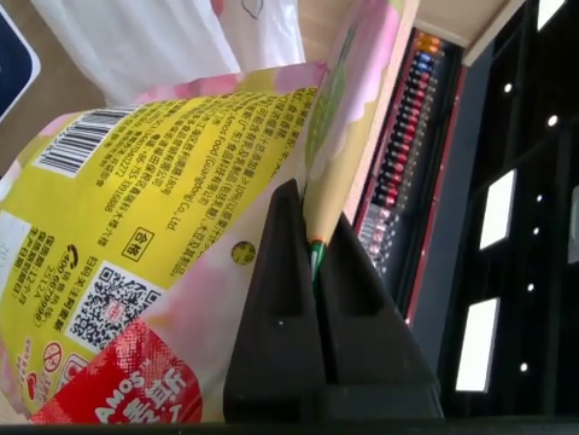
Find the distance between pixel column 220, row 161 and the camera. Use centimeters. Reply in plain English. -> Pixel column 220, row 161 appears at a camera distance of 12.1 cm.
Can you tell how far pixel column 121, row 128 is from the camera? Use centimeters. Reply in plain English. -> Pixel column 121, row 128 sits 13.5 cm from the camera.
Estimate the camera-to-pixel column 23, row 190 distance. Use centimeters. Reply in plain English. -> The estimated depth of pixel column 23, row 190 from the camera is 13.4 cm.
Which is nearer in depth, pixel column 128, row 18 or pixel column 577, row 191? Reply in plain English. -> Measured from the camera, the closer of pixel column 128, row 18 and pixel column 577, row 191 is pixel column 128, row 18.
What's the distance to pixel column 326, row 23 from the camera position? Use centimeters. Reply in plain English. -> Pixel column 326, row 23 sits 62.3 cm from the camera.
